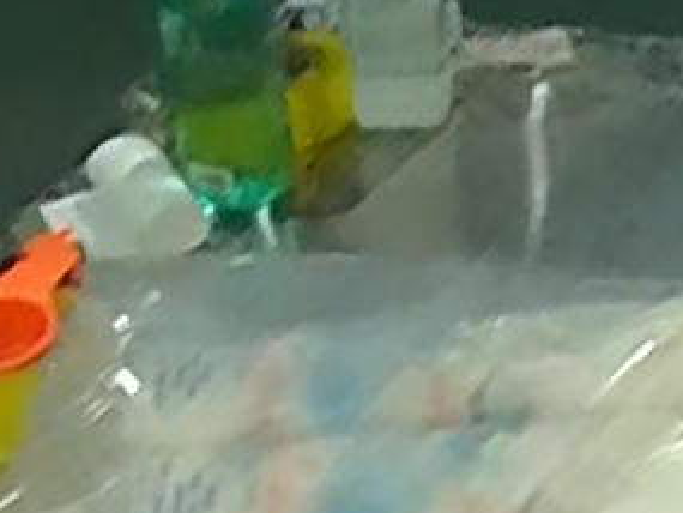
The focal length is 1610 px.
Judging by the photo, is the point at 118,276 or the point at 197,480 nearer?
the point at 197,480

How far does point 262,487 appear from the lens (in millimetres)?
687

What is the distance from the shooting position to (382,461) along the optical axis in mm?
706

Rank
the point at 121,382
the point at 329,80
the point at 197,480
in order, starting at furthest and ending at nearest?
1. the point at 329,80
2. the point at 121,382
3. the point at 197,480

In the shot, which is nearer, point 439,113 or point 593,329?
point 593,329

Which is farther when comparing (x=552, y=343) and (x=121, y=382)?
(x=121, y=382)

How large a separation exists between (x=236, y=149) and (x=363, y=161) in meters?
0.110

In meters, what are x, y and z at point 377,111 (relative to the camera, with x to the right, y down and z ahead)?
(0.028, -0.114, 1.273)

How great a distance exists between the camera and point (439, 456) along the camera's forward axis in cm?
70.3

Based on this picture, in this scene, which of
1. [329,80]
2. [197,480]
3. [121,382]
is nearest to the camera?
[197,480]

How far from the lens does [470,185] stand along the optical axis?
4.413 feet

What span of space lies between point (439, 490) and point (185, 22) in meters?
0.566

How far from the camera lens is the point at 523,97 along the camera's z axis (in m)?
1.338

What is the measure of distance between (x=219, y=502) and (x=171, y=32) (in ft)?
1.765

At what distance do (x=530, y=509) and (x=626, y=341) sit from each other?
117mm

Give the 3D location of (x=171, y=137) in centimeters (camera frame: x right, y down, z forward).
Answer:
(-12.9, -9.0, 122.0)

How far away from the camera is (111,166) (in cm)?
118.4

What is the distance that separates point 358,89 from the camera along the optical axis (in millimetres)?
1252

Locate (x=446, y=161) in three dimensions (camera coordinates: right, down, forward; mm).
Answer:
(86, -77, 1323)

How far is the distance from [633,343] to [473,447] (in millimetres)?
96

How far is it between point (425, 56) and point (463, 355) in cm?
55.9

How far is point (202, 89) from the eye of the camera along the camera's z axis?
1.196 m

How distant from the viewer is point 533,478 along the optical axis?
2.224ft
